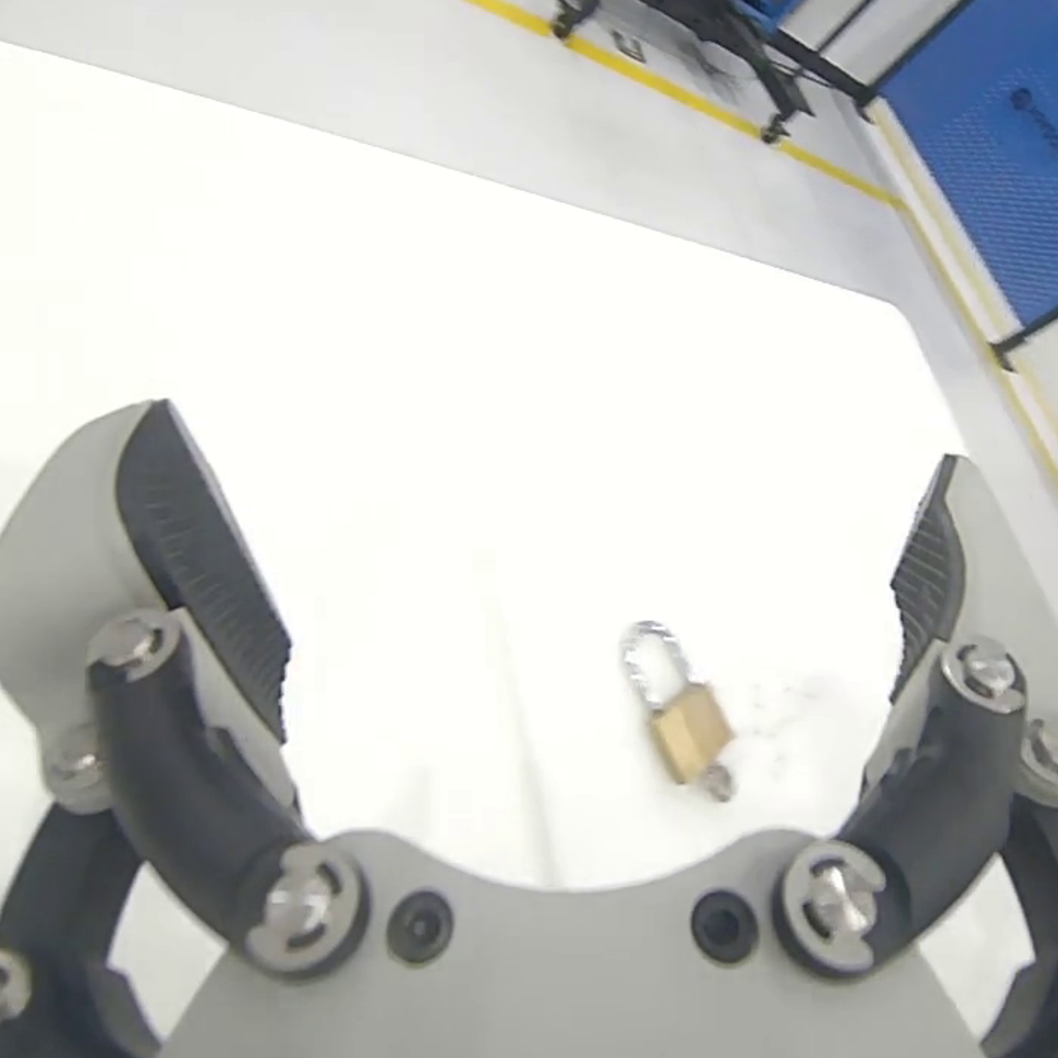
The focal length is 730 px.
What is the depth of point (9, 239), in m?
0.278
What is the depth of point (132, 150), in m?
0.329
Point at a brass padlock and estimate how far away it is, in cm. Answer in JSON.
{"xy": [687, 724], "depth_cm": 36.1}
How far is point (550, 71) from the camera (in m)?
2.025
